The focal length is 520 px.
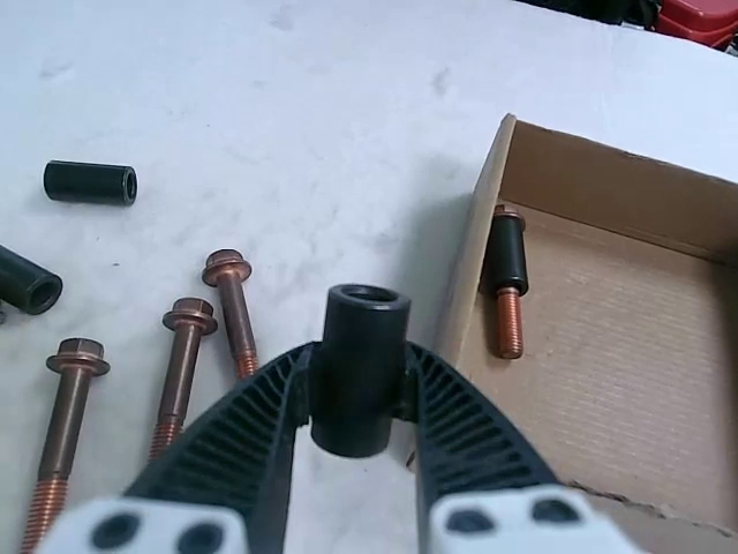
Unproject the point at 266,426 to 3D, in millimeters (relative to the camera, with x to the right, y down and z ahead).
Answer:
(-22, 28, 100)

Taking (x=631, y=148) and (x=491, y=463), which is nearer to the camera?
(x=491, y=463)

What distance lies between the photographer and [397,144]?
295 mm

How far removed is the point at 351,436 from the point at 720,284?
0.766 ft

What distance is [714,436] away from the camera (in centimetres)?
22.2

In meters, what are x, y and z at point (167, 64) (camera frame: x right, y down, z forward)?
(-0.126, -0.127, 0.310)

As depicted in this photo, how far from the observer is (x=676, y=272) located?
0.876 ft

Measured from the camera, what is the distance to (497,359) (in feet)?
0.746

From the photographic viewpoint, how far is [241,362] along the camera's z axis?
0.203m

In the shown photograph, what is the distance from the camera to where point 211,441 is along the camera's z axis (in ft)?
0.307

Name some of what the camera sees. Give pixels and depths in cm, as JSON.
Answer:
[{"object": "held sleeve", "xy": [363, 324], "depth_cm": 11.7}, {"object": "cardboard box", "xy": [646, 196], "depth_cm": 24.5}]

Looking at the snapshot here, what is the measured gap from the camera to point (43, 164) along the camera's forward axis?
0.255m

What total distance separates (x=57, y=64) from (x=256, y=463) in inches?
12.06

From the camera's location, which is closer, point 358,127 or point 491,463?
point 491,463

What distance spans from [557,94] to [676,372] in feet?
0.637

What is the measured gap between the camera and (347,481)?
0.193m

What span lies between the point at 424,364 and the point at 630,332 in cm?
16.3

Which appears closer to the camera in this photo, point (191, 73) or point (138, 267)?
point (138, 267)
